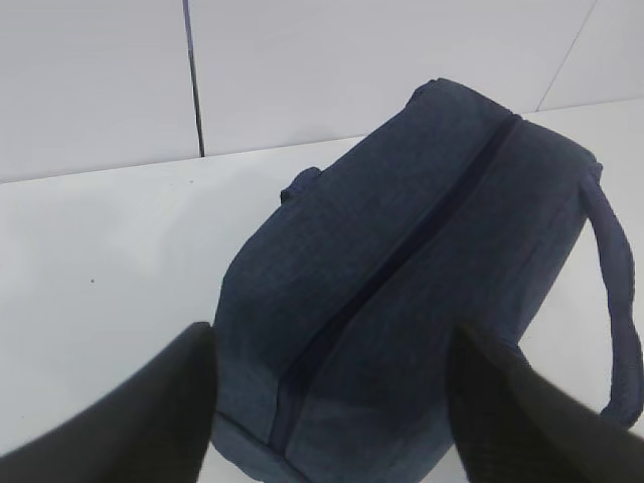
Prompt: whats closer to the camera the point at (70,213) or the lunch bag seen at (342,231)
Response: the lunch bag seen at (342,231)

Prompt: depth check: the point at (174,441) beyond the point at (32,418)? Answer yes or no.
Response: no

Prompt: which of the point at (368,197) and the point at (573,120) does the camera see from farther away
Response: the point at (573,120)

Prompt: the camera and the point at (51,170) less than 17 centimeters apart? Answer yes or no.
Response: no

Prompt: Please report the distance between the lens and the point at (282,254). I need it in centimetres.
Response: 17.6 centimeters

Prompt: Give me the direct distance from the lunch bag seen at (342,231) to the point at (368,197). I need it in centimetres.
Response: 2.1 centimeters

